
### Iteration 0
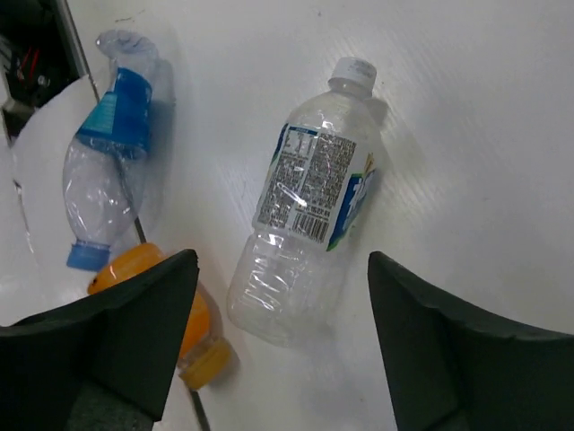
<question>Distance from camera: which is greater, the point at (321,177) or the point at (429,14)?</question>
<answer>The point at (429,14)</answer>
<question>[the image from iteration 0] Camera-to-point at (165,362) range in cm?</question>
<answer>11.3 centimeters</answer>

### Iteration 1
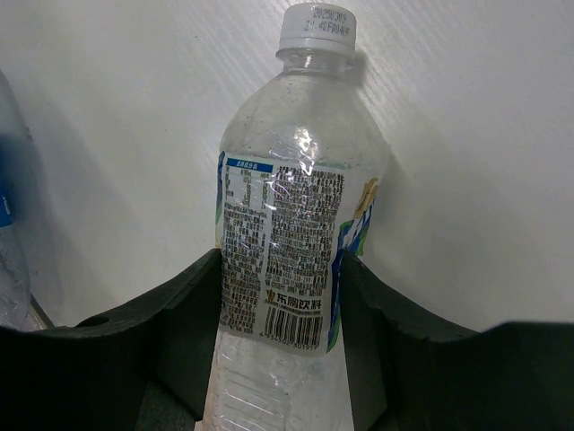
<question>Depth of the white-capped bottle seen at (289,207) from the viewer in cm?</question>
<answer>12.4 centimeters</answer>
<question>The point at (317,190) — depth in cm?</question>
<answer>12.3 centimeters</answer>
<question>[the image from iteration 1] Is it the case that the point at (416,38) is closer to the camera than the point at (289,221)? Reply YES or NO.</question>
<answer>NO</answer>
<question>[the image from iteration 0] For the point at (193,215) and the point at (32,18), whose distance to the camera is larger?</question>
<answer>The point at (32,18)</answer>
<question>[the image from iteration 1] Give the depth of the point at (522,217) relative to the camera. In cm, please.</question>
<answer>16.6 centimeters</answer>
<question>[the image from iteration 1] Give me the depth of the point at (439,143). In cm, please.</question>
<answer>16.9 centimeters</answer>
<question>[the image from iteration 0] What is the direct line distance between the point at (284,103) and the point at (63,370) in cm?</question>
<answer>26.9 centimeters</answer>
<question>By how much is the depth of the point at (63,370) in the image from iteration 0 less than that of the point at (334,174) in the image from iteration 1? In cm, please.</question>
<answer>5.8 centimeters</answer>
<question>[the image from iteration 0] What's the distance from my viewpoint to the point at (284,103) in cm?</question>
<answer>30.1 centimeters</answer>
